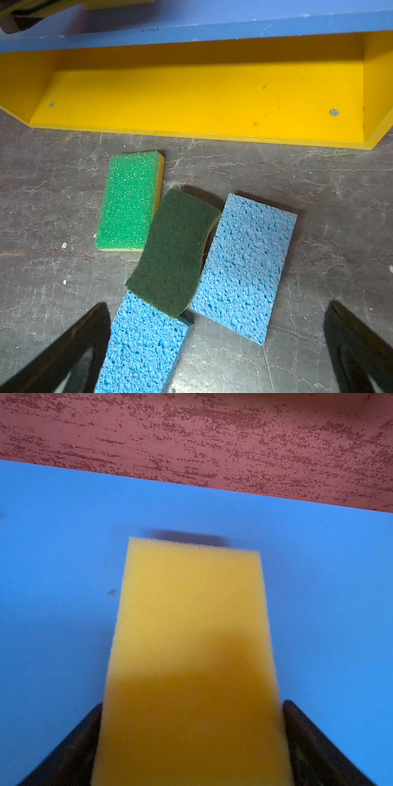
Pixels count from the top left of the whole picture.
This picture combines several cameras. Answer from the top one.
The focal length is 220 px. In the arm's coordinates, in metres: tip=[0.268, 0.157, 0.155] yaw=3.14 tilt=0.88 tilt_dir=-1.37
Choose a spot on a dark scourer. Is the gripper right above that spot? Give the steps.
Dark scourer: pixel (173, 251)
Where the gripper would land: (243, 300)
Error right in the image ≈ -0.067 m
Error up in the image ≈ 0.043 m
Image right, in the arm's axes = (cos(yaw), sin(yaw)) = (cos(3.14), sin(3.14)) = (-1.000, 0.002)
Image up, in the arm's axes = (-sin(yaw), cos(yaw)) = (-0.002, -1.000)
Move = error right * image right + error up * image up = -0.067 * (-1.000, 0.002) + 0.043 * (-0.002, -1.000) = (0.067, -0.043) m
Goal = tip + move = (0.268, 0.157) + (0.067, -0.043) = (0.335, 0.114) m
Length of the move = sqrt(0.067^2 + (-0.043)^2) = 0.080 m
Lined up (within 0.02 m)? 0.080 >= 0.02, so no
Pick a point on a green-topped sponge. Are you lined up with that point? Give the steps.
Green-topped sponge: pixel (129, 200)
Where the gripper would land: (243, 300)
Error right in the image ≈ -0.129 m
Error up in the image ≈ 0.102 m
Image right, in the arm's axes = (cos(yaw), sin(yaw)) = (cos(3.14), sin(3.14)) = (-1.000, 0.002)
Image up, in the arm's axes = (-sin(yaw), cos(yaw)) = (-0.002, -1.000)
Move = error right * image right + error up * image up = -0.129 * (-1.000, 0.002) + 0.102 * (-0.002, -1.000) = (0.129, -0.102) m
Goal = tip + move = (0.268, 0.157) + (0.129, -0.102) = (0.397, 0.055) m
Length of the move = sqrt(0.129^2 + (-0.102)^2) = 0.164 m
Lined up (within 0.02 m)? 0.164 >= 0.02, so no
